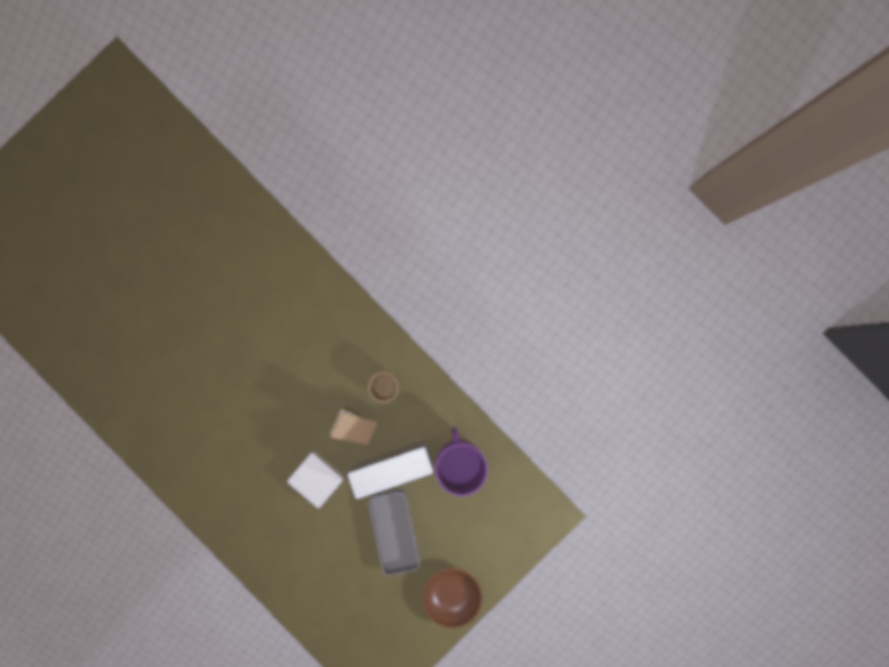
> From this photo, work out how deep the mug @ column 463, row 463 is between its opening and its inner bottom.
Approx. 83 millimeters.
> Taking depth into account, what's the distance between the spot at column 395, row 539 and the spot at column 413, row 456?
Approx. 217 millimeters.
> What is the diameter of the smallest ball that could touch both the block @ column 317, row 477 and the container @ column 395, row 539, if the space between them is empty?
Approx. 67 millimeters.
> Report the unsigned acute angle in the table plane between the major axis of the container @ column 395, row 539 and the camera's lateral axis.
Approx. 78 deg.
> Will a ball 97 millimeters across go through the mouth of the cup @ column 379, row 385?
No.
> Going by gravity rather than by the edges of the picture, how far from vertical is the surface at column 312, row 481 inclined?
Approx. 90 deg.
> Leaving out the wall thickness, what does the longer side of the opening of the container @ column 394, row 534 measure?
Approx. 152 millimeters.
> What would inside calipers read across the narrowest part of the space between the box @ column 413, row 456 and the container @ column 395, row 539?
Approx. 23 millimeters.
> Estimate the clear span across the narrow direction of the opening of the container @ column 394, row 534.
Approx. 70 millimeters.
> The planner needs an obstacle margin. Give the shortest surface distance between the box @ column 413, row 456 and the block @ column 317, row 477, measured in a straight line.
Approx. 29 millimeters.
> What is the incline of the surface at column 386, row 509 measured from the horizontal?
Approx. 0 deg.
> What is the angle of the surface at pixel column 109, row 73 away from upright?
Approx. 90 deg.
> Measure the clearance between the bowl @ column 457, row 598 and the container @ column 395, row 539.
Approx. 31 millimeters.
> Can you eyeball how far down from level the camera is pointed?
Approx. 86 deg.
